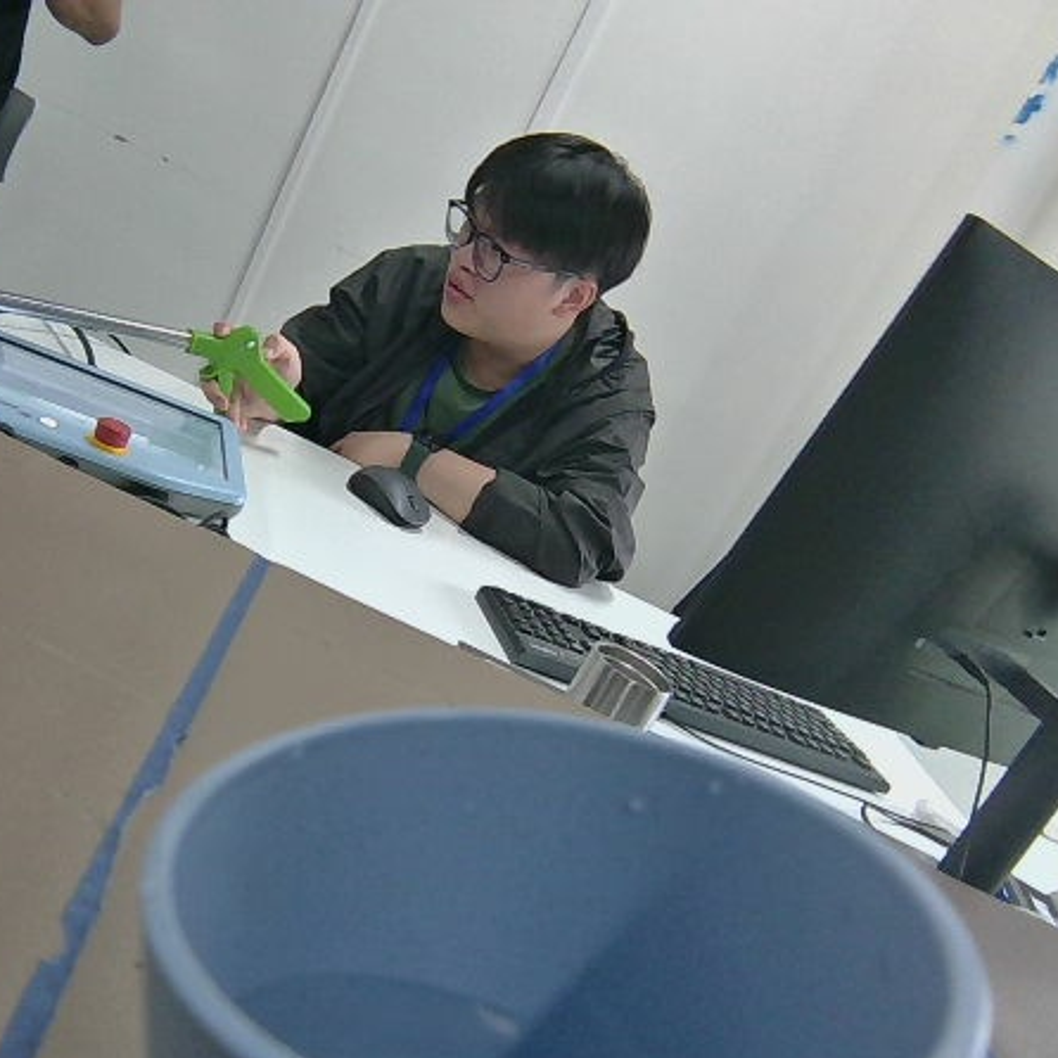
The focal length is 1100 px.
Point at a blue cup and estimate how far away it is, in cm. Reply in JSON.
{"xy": [432, 923], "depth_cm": 17.0}
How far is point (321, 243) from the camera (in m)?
2.44
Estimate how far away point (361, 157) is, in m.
2.38
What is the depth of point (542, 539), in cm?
125.5
